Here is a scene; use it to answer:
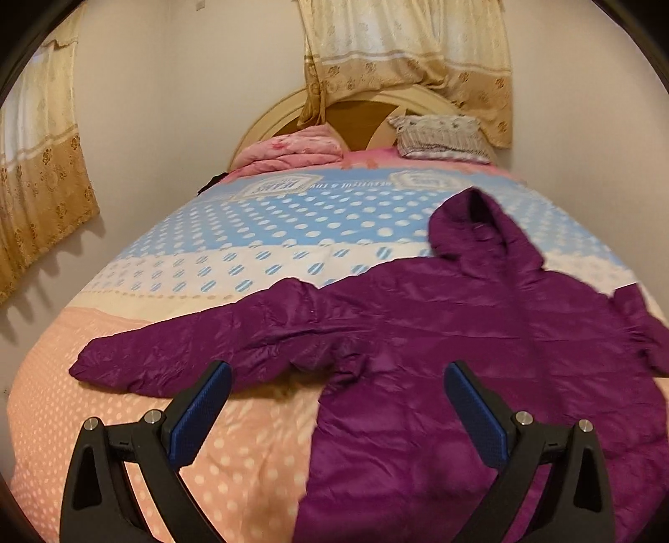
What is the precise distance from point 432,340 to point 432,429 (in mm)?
100

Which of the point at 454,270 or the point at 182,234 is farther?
the point at 182,234

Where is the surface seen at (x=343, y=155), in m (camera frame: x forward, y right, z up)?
(1.361, 0.041, 0.778)

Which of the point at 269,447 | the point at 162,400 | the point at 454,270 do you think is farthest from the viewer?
the point at 454,270

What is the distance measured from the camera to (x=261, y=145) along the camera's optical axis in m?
1.122

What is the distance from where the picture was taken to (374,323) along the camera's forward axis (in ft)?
0.876

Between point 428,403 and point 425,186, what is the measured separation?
28.93 inches

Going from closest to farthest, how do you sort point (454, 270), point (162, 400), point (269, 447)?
point (269, 447) < point (162, 400) < point (454, 270)

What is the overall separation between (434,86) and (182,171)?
1.942 m

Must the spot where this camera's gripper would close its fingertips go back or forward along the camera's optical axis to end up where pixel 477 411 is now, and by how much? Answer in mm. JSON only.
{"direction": "back", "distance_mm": 57}

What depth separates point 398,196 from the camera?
661 millimetres

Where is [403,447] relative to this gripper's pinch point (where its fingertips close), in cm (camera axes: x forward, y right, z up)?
(2.8, 5.0, -8.3)

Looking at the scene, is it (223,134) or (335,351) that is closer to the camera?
(335,351)

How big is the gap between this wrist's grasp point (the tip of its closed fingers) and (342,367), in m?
0.098

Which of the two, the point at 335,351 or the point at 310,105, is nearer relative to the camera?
the point at 335,351

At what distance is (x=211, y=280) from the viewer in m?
0.403

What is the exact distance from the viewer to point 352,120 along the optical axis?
1.346 metres

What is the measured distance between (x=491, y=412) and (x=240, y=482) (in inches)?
7.61

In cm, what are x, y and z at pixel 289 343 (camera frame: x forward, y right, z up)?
(23.6, -4.4, -5.2)

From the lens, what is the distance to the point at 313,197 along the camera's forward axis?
2.330ft

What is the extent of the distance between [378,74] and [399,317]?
1.556 meters

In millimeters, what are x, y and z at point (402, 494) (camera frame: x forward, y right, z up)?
(131, 45, -142)

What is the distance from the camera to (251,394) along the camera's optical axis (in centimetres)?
23.1

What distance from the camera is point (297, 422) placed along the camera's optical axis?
202 mm

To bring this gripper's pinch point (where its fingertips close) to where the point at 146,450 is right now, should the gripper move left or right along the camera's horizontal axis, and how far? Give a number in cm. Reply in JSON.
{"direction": "left", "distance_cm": 5.3}

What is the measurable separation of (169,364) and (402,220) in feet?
1.636

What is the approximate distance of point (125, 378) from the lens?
22.7 centimetres
